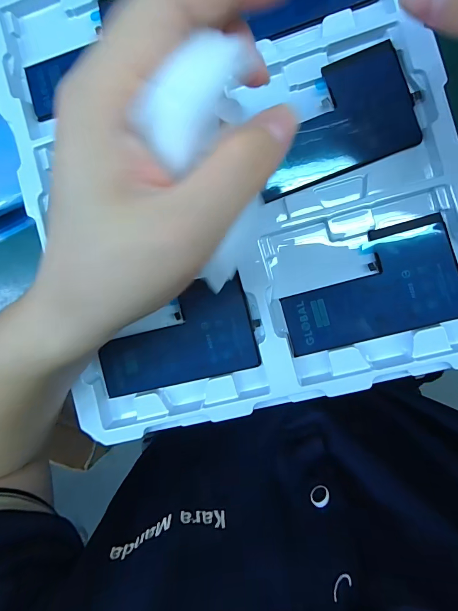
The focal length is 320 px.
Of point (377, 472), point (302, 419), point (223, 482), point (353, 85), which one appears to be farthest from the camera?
point (302, 419)

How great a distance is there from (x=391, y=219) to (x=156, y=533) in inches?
9.27

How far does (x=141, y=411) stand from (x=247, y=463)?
83 millimetres

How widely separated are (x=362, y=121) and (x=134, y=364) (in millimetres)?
218

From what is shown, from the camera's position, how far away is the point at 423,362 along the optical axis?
0.646 feet

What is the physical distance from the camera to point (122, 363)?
23.5 centimetres

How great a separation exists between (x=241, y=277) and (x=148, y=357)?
8.5cm

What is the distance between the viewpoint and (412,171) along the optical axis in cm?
19.0

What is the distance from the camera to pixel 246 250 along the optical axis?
203 mm

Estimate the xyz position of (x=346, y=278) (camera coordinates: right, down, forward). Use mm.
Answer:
(76, -18, 207)

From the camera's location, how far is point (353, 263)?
0.669ft

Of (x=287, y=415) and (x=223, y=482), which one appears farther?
(x=287, y=415)

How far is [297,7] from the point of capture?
18.3 centimetres

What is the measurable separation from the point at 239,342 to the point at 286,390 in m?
0.042

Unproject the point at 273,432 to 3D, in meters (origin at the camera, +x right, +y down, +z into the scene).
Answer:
(0.035, 0.094, 0.264)

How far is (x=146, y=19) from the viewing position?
3.17 inches

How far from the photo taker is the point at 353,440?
237mm

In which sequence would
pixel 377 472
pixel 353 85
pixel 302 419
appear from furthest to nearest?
pixel 302 419, pixel 377 472, pixel 353 85

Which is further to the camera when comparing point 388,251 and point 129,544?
point 129,544

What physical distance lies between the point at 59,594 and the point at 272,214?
0.776ft

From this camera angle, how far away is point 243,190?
99 millimetres

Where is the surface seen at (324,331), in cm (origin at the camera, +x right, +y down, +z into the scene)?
(6.1, 1.5, 20.9)

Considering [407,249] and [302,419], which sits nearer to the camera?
[407,249]
